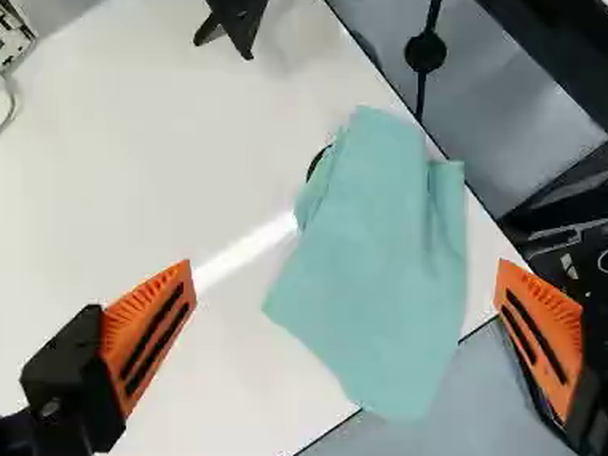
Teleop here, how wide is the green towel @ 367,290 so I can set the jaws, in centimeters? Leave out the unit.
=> 16.2
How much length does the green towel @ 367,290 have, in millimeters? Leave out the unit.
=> 241
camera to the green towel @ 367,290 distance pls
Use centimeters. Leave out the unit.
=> 35.9
